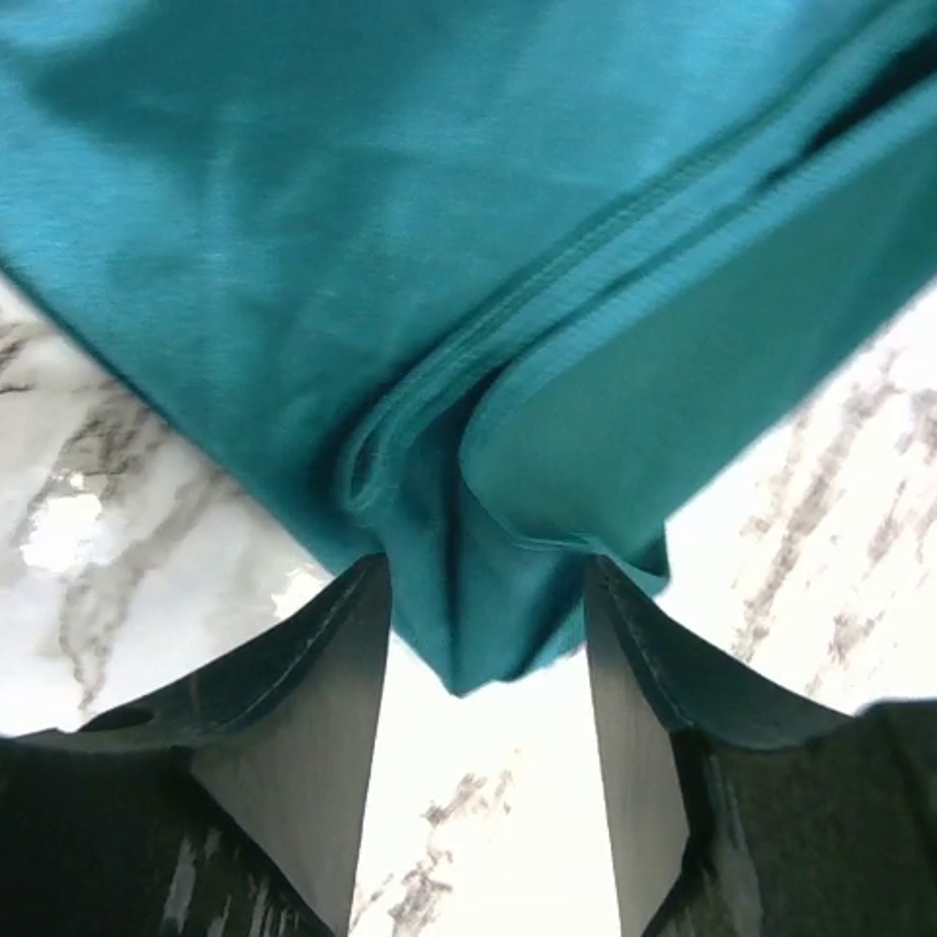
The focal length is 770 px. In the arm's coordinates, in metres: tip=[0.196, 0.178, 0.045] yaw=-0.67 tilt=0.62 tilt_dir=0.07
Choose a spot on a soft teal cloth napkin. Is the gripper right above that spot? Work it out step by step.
Soft teal cloth napkin: pixel (469, 274)
Where the gripper would land: (422, 501)
Gap right in the picture: about 0.015 m
Gap up in the picture: about 0.049 m
Picture right, in the arm's axes = (cos(yaw), sin(yaw)) = (cos(-0.67), sin(-0.67)) = (0.784, -0.621)
Picture up, in the arm's axes = (-sin(yaw), cos(yaw)) = (0.621, 0.784)
Move = gap right * picture right + gap up * picture up = 0.015 * (0.784, -0.621) + 0.049 * (0.621, 0.784) = (0.042, 0.029) m
Target = tip + move = (0.196, 0.178) + (0.042, 0.029) = (0.238, 0.207) m
Distance to move = sqrt(0.042^2 + 0.029^2) = 0.051 m
Lined up (within 0.02 m)? 0.051 >= 0.02, so no
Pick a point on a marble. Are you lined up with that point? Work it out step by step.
Marble: pixel (926, 537)
Where the gripper would land: (422, 501)
Gap right in the picture: about 0.201 m
Gap up in the picture: about -0.070 m
Picture right, in the arm's axes = (cos(yaw), sin(yaw)) = (cos(-0.67), sin(-0.67)) = (0.784, -0.621)
Picture up, in the arm's axes = (-sin(yaw), cos(yaw)) = (0.621, 0.784)
Move = gap right * picture right + gap up * picture up = 0.201 * (0.784, -0.621) + (-0.070) * (0.621, 0.784) = (0.114, -0.180) m
Target = tip + move = (0.196, 0.178) + (0.114, -0.180) = (0.310, -0.002) m
Distance to move = sqrt(0.114^2 + (-0.180)^2) = 0.213 m
Lined up (within 0.02 m)? 0.213 >= 0.02, so no
